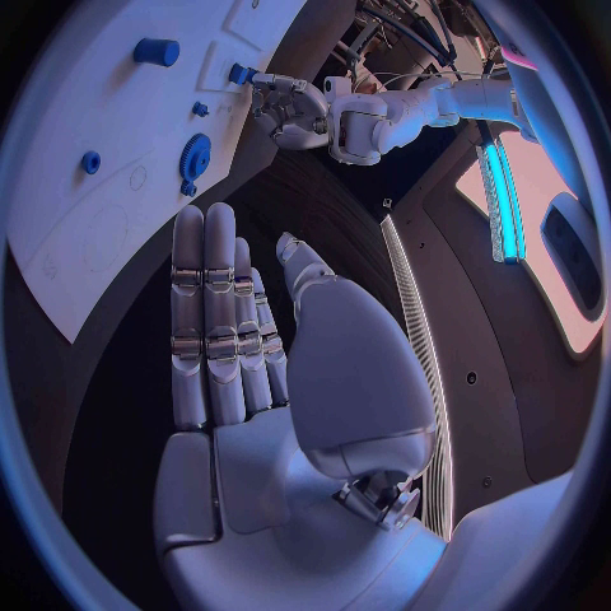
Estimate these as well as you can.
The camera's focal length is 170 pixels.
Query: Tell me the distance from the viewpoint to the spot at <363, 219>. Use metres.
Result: 2.153
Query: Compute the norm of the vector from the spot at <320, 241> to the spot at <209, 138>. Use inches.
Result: 43.0
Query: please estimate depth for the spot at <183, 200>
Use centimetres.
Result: 23.0
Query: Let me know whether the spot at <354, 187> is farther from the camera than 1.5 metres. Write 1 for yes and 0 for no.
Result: 1
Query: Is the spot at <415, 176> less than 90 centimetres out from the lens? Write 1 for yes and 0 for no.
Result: 0
